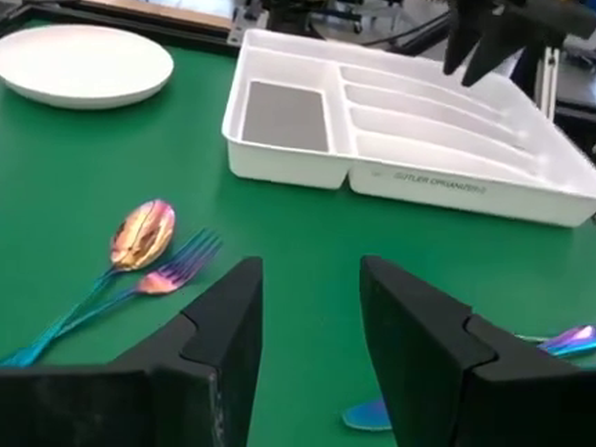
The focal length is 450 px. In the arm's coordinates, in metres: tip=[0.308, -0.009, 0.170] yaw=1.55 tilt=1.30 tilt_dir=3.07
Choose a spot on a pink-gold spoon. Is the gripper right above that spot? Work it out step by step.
Pink-gold spoon: pixel (141, 233)
Going straight down, the gripper lands: below the picture
Error right in the picture ≈ -0.084 m
Error up in the picture ≈ 0.178 m
Picture right, in the arm's axes = (cos(yaw), sin(yaw)) = (cos(1.55), sin(1.55)) = (0.021, 1.000)
Picture up, in the arm's axes = (-sin(yaw), cos(yaw)) = (-1.000, 0.021)
Move = error right · picture right + error up · picture up = -0.084 · (0.021, 1.000) + 0.178 · (-1.000, 0.021) = (-0.180, -0.080) m
Target = tip + move = (0.308, -0.009) + (-0.180, -0.080) = (0.128, -0.089) m
Distance to move = √((-0.180)² + (-0.080)²) = 0.197 m
Lined up (within 0.02 m)? 0.197 ≥ 0.02, so no
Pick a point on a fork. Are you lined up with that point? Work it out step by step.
Fork: pixel (174, 266)
Going straight down, the gripper lands: below the picture
Error right in the picture ≈ -0.055 m
Error up in the picture ≈ 0.167 m
Picture right, in the arm's axes = (cos(yaw), sin(yaw)) = (cos(1.55), sin(1.55)) = (0.021, 1.000)
Picture up, in the arm's axes = (-sin(yaw), cos(yaw)) = (-1.000, 0.021)
Move = error right · picture right + error up · picture up = -0.055 · (0.021, 1.000) + 0.167 · (-1.000, 0.021) = (-0.168, -0.051) m
Target = tip + move = (0.308, -0.009) + (-0.168, -0.051) = (0.140, -0.060) m
Distance to move = √((-0.168)² + (-0.051)²) = 0.176 m
Lined up (within 0.02 m)? 0.176 ≥ 0.02, so no
